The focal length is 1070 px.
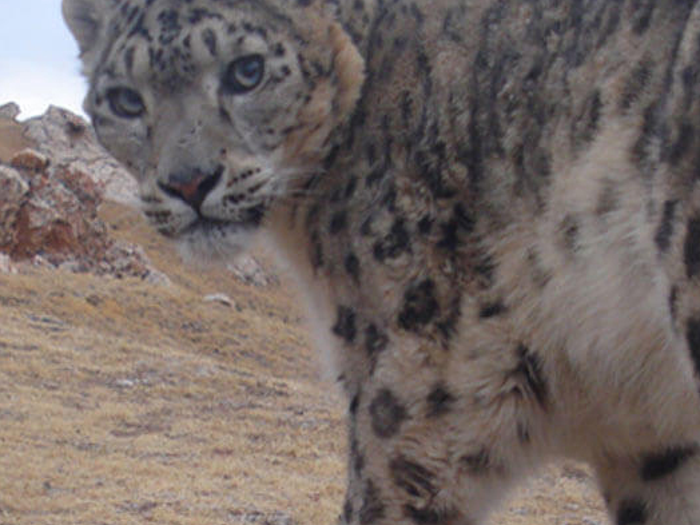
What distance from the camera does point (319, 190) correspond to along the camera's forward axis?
4.00 meters

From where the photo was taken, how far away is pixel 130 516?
7615 mm

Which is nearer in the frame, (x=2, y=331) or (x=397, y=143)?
(x=397, y=143)

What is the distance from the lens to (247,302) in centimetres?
3123

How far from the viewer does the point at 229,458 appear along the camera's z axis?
10.9m

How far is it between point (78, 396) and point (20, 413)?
1588mm

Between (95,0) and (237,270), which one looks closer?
(95,0)

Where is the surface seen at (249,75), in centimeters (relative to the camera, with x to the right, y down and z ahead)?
(-39, -72, 412)

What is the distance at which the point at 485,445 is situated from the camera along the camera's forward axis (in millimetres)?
3439

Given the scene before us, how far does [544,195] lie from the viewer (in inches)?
124

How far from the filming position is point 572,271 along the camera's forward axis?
3.05 metres

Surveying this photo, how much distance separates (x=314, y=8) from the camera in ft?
14.4

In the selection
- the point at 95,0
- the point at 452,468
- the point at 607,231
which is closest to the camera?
the point at 607,231

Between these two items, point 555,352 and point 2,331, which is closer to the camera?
point 555,352

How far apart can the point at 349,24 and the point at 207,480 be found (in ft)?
20.2

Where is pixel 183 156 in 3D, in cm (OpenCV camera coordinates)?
(-62, -39, 398)

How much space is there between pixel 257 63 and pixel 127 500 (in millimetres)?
5044

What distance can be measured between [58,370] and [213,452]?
154 inches

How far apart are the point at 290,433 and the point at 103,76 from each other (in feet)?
28.7

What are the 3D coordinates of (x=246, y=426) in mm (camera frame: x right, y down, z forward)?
(-1239, 1966, 12742)

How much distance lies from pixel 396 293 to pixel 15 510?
16.3 feet

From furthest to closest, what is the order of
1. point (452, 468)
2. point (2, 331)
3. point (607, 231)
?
1. point (2, 331)
2. point (452, 468)
3. point (607, 231)

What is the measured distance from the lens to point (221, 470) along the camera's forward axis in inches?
401
